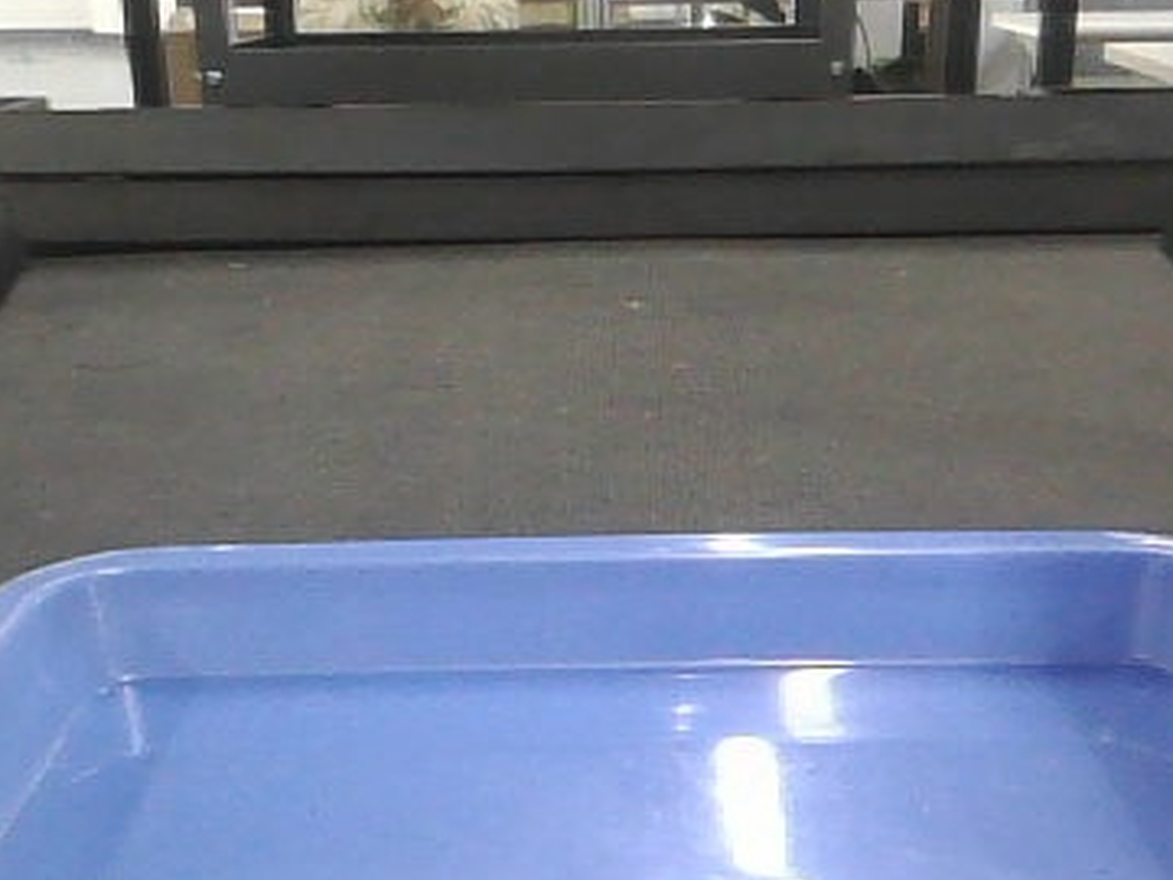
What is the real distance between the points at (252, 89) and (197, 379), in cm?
116.5
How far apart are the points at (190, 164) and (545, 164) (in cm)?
21.9
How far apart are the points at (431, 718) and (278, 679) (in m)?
0.047
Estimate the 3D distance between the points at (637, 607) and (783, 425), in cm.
23.4
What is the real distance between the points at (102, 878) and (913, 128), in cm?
76.1
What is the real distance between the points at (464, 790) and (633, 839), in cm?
4.6
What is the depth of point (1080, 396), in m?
0.669
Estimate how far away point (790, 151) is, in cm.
95.9
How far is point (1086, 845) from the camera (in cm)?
34.6
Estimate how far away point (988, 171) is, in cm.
96.5
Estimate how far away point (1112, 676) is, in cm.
42.3
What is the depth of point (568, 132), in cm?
96.0
